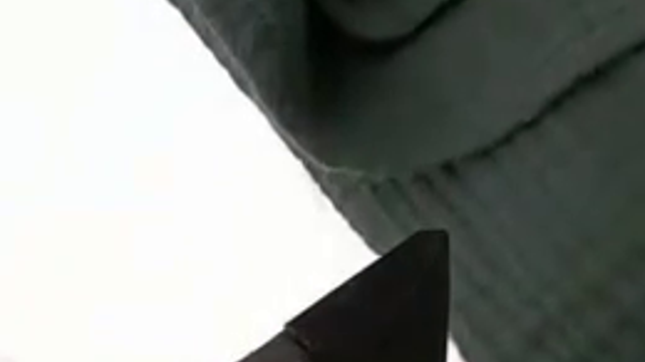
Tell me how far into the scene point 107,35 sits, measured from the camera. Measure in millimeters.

270

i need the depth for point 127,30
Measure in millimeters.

265

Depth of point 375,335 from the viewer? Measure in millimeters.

75

